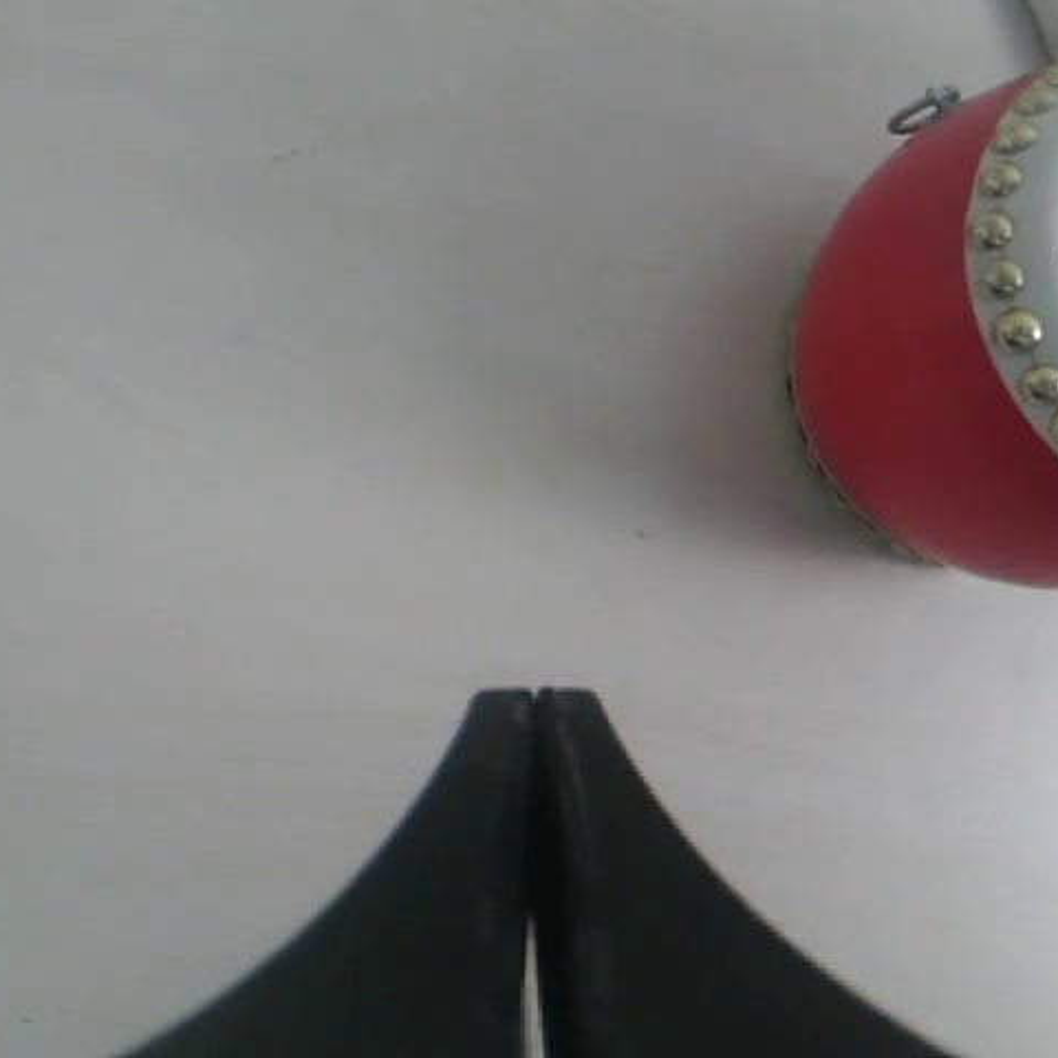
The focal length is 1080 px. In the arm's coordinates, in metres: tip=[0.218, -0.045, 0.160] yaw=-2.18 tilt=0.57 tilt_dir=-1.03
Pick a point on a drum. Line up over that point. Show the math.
Drum: pixel (1015, 380)
Going straight down, the gripper lands at: (370, 700)
Error right in the image: about 0.132 m
Error up in the image: about 0.074 m
Image right, in the arm's axes = (cos(yaw), sin(yaw)) = (cos(-2.18), sin(-2.18)) = (-0.572, -0.820)
Image up, in the arm's axes = (-sin(yaw), cos(yaw)) = (0.820, -0.572)
Move = error right * image right + error up * image up = 0.132 * (-0.572, -0.820) + 0.074 * (0.820, -0.572) = (-0.015, -0.151) m
New position = tip + move = (0.218, -0.045) + (-0.015, -0.151) = (0.203, -0.196) m
Length of the move = sqrt((-0.015)^2 + (-0.151)^2) = 0.152 m
Already lined up (within 0.02 m)? 0.152 >= 0.02, so no
